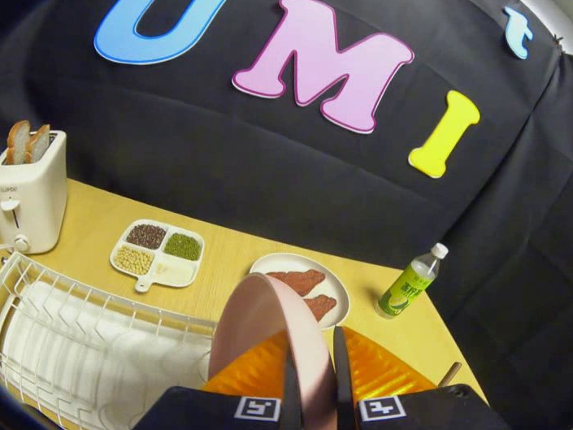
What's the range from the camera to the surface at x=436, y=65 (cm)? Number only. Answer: 50.5
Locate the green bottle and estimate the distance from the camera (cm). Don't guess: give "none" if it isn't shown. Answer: x=410, y=284, 43.5 centimeters
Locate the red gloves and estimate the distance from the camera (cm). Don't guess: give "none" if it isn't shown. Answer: none
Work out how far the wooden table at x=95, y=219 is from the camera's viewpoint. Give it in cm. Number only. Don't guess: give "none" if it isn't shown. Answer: 43.9
